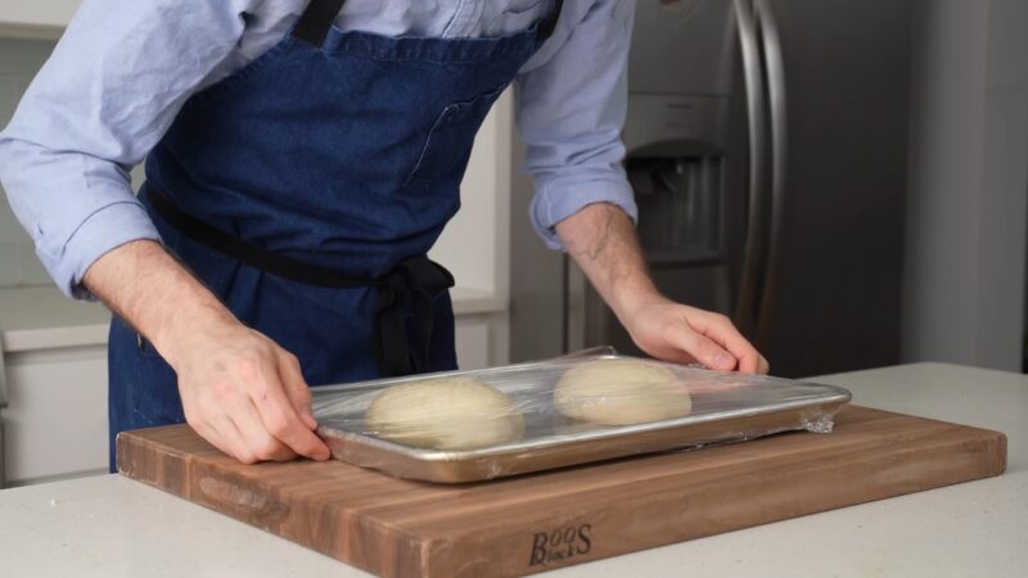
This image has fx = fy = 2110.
How long is the plastic wrap at pixel x=557, y=416 please? Measure in m. A rough figure will do.
About 0.4 m.

How long is the dough ball at pixel x=443, y=415, as best you can tell? Measure in m. A rough figure will do.
About 0.1 m.

Depth-wise, which is further back, the dough ball at pixel x=443, y=415 or the black apron waist tie at pixel x=315, y=275?
The black apron waist tie.

Camera distance of the shirt cuff at pixel x=97, y=244? Measure in m. A rough figure will do.
About 1.6 m.

